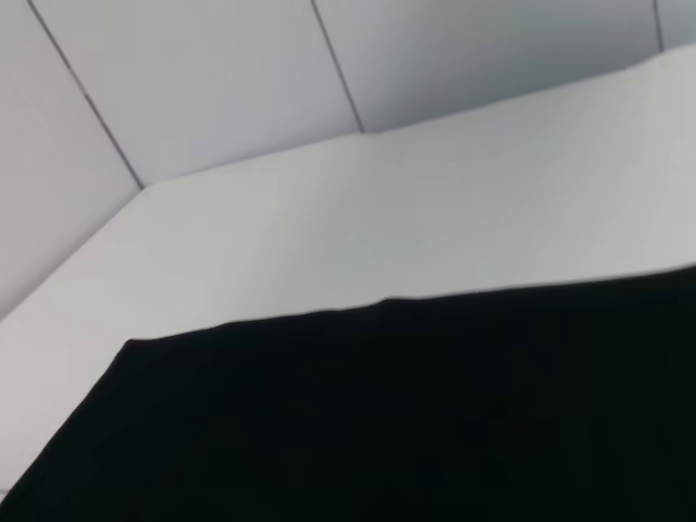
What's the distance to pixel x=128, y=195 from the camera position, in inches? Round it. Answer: 42 in
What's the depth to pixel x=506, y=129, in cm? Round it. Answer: 75 cm
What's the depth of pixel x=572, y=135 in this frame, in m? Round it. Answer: 0.68 m
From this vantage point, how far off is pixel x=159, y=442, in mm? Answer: 510 mm
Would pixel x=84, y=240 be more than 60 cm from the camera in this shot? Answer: yes
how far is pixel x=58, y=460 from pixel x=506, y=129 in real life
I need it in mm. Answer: 561 mm
